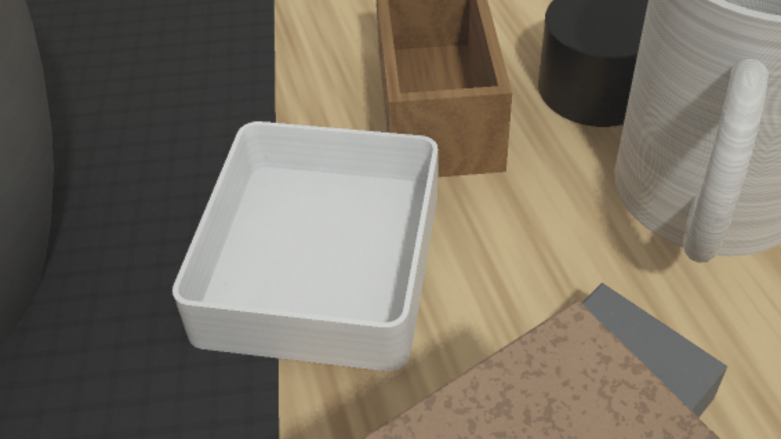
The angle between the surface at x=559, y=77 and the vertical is 0°.
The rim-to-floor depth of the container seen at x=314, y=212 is 0.021 meters.
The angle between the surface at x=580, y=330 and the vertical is 90°.
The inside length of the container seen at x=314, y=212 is 0.077 meters.
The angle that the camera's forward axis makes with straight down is 41°.
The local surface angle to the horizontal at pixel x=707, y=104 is 90°.
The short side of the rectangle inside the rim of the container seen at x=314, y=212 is 0.068 meters.
